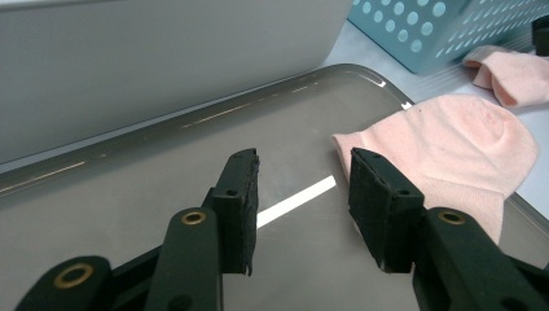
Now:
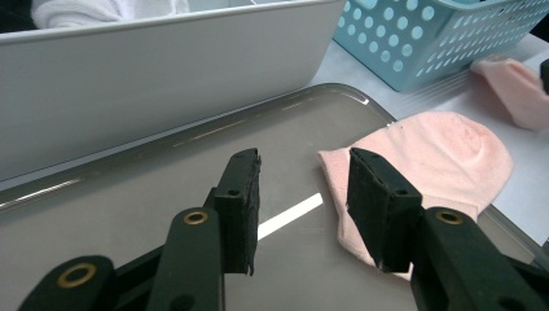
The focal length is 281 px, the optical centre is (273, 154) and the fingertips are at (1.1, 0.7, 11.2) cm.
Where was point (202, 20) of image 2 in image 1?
out of view
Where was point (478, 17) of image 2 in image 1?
out of view
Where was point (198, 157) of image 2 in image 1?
[207, 140]
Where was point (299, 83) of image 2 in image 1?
[311, 64]
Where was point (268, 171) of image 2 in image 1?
[281, 154]
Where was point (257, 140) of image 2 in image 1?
[268, 123]
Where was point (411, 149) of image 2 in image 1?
[430, 133]
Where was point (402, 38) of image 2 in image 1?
[422, 15]
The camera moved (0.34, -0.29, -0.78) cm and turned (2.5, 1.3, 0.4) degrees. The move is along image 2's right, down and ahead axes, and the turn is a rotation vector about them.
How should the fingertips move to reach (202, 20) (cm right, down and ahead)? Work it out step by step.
Same point in image 1: out of view, so can't triangulate
Depth: about 12.8 cm
Right of the camera = (x - centre x) * depth / focal length = (202 - 273) * 12.8 / 281 = -3.2 cm
Down from the camera = (y - centre y) * depth / focal length = (20 - 154) * 12.8 / 281 = -6.1 cm
Offset = (right, down, depth) - fingertips = (-3.2, -6.1, 12.8) - (1.1, 0.7, 11.2) = (-4.3, -6.8, 1.6) cm
Would closing now pinch that exact spot? no
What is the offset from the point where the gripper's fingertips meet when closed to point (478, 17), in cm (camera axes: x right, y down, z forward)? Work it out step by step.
Same point in image 1: out of view, so can't triangulate
Depth: about 22.1 cm
Right of the camera: about 16.3 cm
Down from the camera: about -10.9 cm
Offset = (right, down, depth) - fingertips = (16.3, -10.9, 22.1) - (1.1, 0.7, 11.2) = (15.2, -11.6, 10.9) cm
Would closing now pinch that exact spot? no
